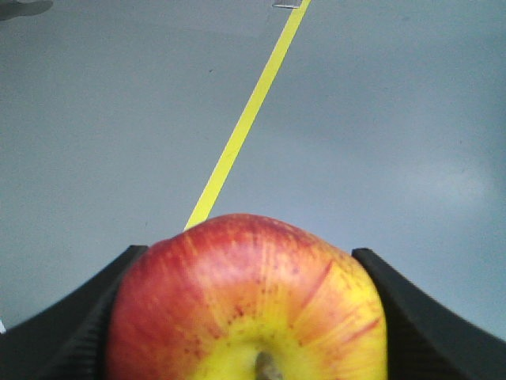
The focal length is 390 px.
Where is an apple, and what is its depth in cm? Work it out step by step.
Pixel: (245, 297)
Endpoints: (117, 296), (378, 296)
Size in the image = 378 - 117 = 261 px
True size ~ 6.3 cm
Depth = focal length * true size / size in the image = 390 * 6.3 / 261 = 9.4 cm
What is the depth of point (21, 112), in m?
1.68
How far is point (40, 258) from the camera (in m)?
1.30
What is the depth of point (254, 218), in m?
0.10
